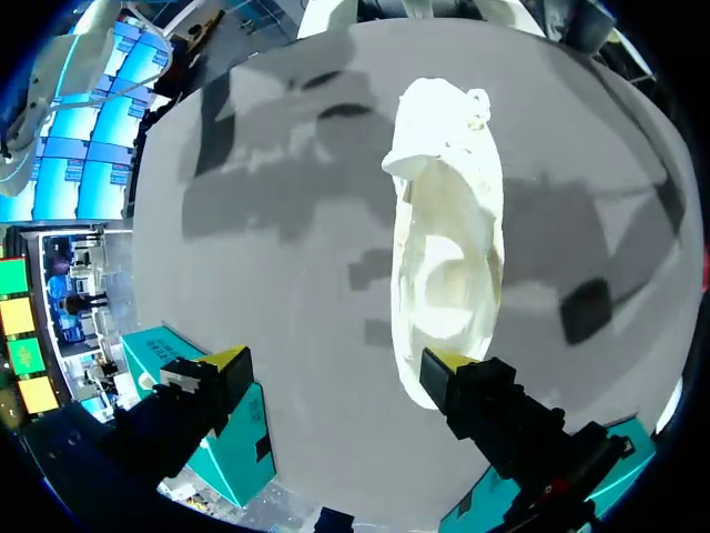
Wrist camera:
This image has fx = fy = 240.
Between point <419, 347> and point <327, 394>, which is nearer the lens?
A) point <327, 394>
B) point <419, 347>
B
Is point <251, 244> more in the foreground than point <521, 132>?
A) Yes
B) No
B
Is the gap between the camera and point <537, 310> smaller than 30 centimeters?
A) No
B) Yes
B
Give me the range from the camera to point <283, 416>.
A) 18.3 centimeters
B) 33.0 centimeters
B
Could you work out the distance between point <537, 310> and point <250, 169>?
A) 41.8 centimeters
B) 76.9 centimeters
A
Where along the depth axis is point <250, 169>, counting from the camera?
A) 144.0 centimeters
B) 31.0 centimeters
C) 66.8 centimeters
B
